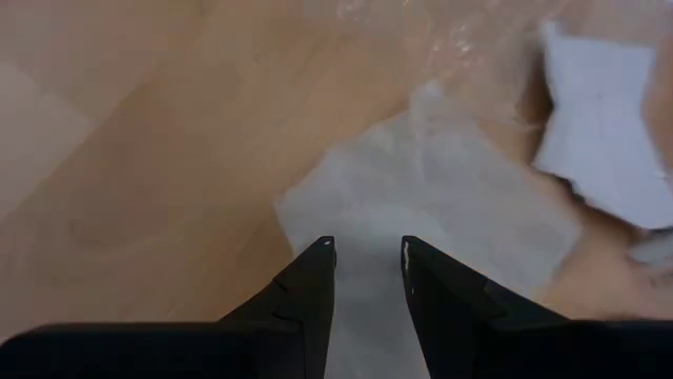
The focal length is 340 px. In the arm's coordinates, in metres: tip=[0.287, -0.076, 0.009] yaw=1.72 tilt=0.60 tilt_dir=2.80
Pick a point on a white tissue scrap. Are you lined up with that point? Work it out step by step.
White tissue scrap: at (422, 200)
Spot straight below the gripper: (364, 252)
Error right in the image ≈ 0.022 m
Error up in the image ≈ 0.018 m
Image right, in the arm's axes = (cos(yaw), sin(yaw)) = (cos(1.72), sin(1.72)) = (-0.149, 0.989)
Image up, in the arm's axes = (-sin(yaw), cos(yaw)) = (-0.989, -0.149)
Move = error right · image right + error up · image up = 0.022 · (-0.149, 0.989) + 0.018 · (-0.989, -0.149) = (-0.021, 0.019) m
New position = tip + move = (0.287, -0.076) + (-0.021, 0.019) = (0.266, -0.057) m
Distance to move = √((-0.021)² + 0.019²) = 0.028 m
Lined up (within 0.02 m)? 0.028 ≥ 0.02, so no
